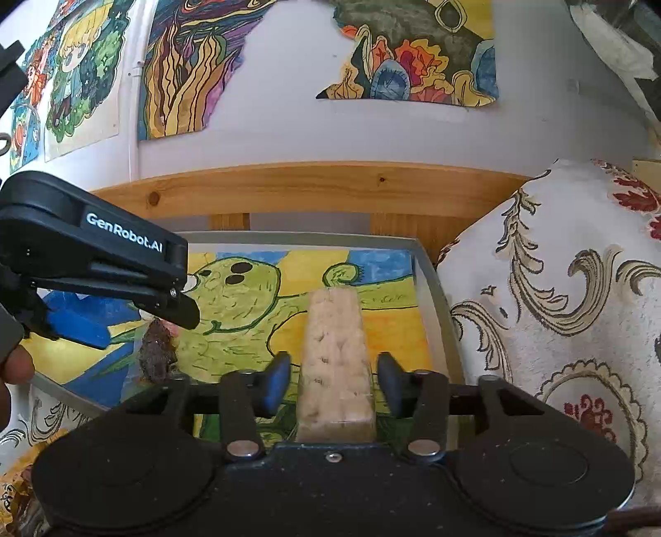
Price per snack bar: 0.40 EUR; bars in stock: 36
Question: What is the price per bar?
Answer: 0.40 EUR

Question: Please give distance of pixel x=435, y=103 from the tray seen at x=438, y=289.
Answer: Somewhere around 26.7 cm.

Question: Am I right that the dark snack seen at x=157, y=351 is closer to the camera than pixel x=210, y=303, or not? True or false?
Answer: True.

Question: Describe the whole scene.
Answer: A black gripper reaches toward a pale, bumpy block standing on a grey-rimmed tray with a green cartoon figure painted on it. A dark, lumpy item sits to the left, near another black device labelled GenRoboLAI. Behind are a wooden rail and colourful drawings on a white wall, with patterned fabric on the right.

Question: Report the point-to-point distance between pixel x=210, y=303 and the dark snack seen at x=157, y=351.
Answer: It's about 8.1 cm.

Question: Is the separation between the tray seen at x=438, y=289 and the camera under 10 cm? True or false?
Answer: False.

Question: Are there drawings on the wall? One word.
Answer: Yes

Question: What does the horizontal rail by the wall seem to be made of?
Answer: Light-coloured wood

